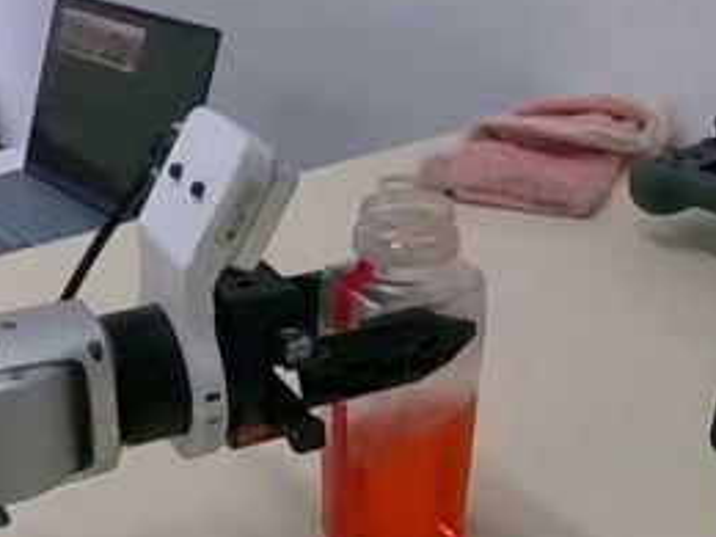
### Guess how far point (196, 59) is from the lens. Answer in millimetres.
approximately 1117 mm

### Tell me the distance between the camera and point (23, 384). Answer in millimetres.
approximately 341 mm

### Could you work out the distance between point (23, 384) and point (604, 108) (millimetres)?
approximately 684 mm

### Determine whether point (298, 483) is positioned at a distance of less than 220 mm from the camera.
no

